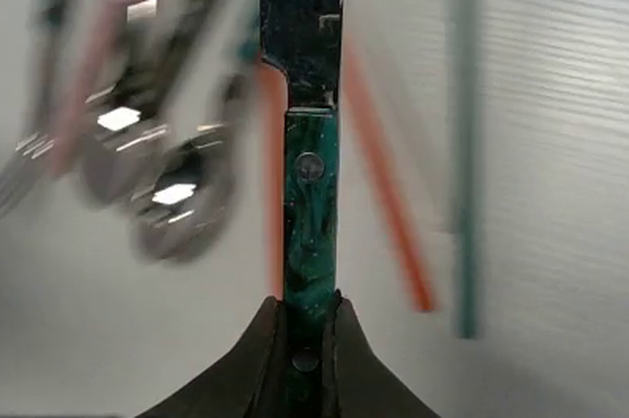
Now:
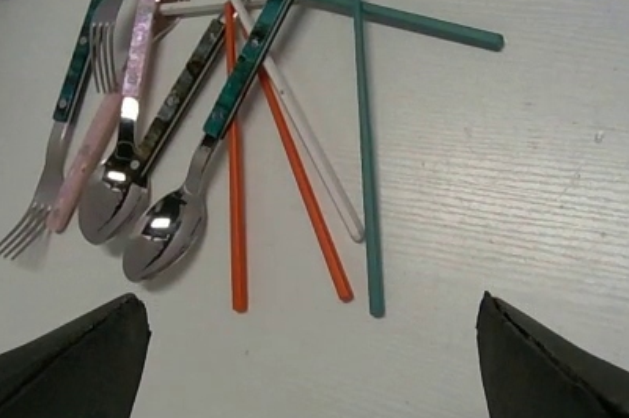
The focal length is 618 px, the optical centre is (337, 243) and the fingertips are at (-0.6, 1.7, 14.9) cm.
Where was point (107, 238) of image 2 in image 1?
[115, 198]
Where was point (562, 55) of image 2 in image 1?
out of view
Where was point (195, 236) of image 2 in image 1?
[225, 206]
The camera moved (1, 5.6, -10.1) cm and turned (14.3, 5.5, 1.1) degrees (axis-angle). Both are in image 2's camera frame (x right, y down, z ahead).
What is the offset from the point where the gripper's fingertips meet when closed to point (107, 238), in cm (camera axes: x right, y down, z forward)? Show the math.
Match in image 1: (115, 198)
Lens distortion: small
Without the rotation = (115, 198) rotated by (-14.3, -5.5, -1.1) degrees = (42, 360)
Shift in y = 360 - 238 = 122 px
Pixels from centre = 360 - 243 = 117 px
Depth = (focal length * move down - pixels from centre * move ahead) / shift = (618 * 5.6 - 117 * (-10.1)) / 122 = (3460.8 - (-1181.7)) / 122 = 4642.5 / 122 = 38.1 cm
Right of the camera = (x - centre x) * depth / focal length = (107 - 337) * 38.1 / 618 = -14.2 cm
Down from the camera = (y - centre y) * depth / focal length = (238 - 243) * 38.1 / 618 = -0.3 cm
Offset = (right, down, depth) - fingertips = (-14.2, -0.3, 38.1) - (-0.6, 1.7, 14.9) = (-13.6, -2.0, 23.2) cm
Between the fingers? no
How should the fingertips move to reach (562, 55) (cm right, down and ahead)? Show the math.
Match in image 1: out of view, so can't triangulate
Estimated depth: about 31.5 cm
Right of the camera: about 11.6 cm
Down from the camera: about -9.7 cm
Offset = (right, down, depth) - fingertips = (11.6, -9.7, 31.5) - (-0.6, 1.7, 14.9) = (12.2, -11.4, 16.6) cm
Between the fingers? no
